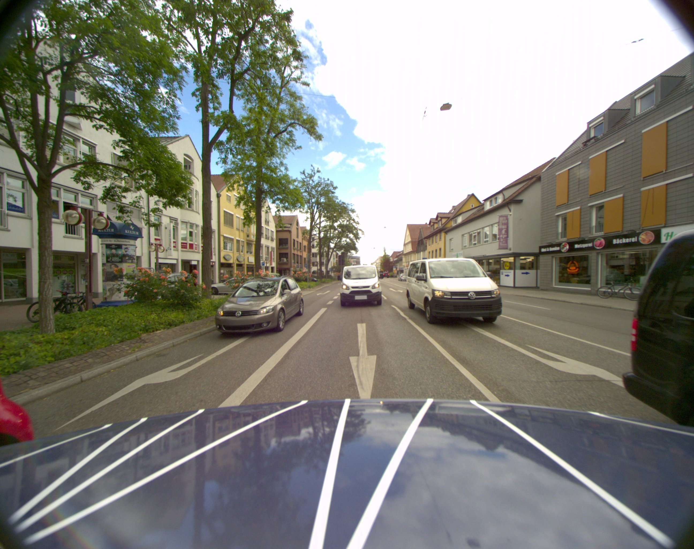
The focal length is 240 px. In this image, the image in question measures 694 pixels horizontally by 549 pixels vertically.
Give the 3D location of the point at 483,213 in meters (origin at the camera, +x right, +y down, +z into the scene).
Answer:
(15.18, -7.18, 27.39)

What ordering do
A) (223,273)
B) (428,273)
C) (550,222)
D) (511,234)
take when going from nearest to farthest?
(428,273) < (550,222) < (511,234) < (223,273)

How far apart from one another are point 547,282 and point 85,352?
23.8m

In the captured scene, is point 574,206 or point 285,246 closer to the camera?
point 574,206

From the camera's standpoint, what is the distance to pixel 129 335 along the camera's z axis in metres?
6.06

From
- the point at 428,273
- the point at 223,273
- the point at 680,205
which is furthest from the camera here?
the point at 223,273

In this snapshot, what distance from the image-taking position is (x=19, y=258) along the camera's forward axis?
1443cm

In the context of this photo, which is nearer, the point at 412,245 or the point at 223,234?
the point at 223,234

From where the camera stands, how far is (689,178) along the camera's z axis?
33.4ft

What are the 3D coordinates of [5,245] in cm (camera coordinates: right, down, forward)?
(-1693, -157, 1202)

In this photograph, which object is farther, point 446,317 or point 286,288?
point 286,288

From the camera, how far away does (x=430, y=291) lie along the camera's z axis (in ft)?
22.4

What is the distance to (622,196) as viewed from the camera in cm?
1276

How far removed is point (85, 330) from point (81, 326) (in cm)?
40

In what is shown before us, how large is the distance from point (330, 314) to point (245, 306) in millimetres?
4190

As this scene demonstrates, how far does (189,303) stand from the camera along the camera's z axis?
321 inches

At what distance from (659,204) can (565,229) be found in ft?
23.1

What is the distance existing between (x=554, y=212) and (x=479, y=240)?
555 inches

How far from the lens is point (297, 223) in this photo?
2301 inches

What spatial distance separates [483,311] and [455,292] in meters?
0.85

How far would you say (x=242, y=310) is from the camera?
639 centimetres

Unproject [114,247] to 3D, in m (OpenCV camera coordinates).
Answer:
(-10.58, -1.34, 11.04)

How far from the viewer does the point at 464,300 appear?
6304 millimetres
